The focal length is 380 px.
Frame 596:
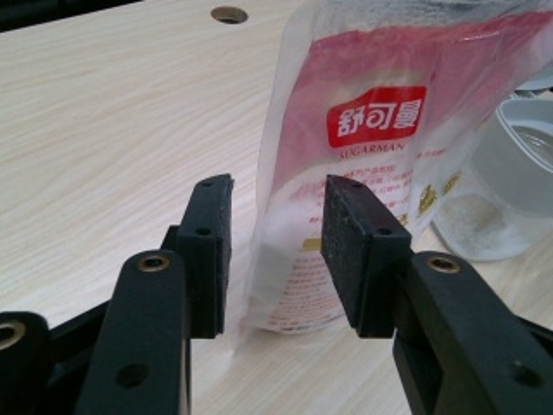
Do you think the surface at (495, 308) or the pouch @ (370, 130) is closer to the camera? the surface at (495, 308)
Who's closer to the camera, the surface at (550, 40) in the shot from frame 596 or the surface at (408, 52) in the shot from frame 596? the surface at (408, 52) in the shot from frame 596
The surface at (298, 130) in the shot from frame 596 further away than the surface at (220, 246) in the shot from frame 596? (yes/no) yes
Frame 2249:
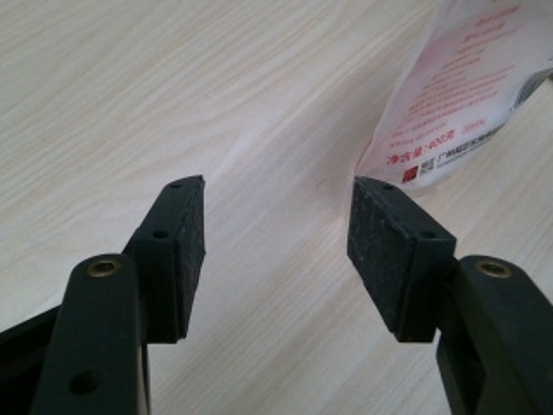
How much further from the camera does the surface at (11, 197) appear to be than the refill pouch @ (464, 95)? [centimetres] 4.0 centimeters
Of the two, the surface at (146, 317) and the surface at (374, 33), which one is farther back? the surface at (374, 33)
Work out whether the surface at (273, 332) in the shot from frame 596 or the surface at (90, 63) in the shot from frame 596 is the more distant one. the surface at (90, 63) in the shot from frame 596
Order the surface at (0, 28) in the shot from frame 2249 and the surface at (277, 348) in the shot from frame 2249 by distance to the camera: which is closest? the surface at (277, 348) in the shot from frame 2249
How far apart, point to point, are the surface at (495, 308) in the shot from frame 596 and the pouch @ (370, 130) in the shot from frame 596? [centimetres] 6.5 centimeters
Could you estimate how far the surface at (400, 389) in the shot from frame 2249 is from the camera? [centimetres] 16.3 centimeters
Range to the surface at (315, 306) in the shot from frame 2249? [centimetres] 17.8 centimeters
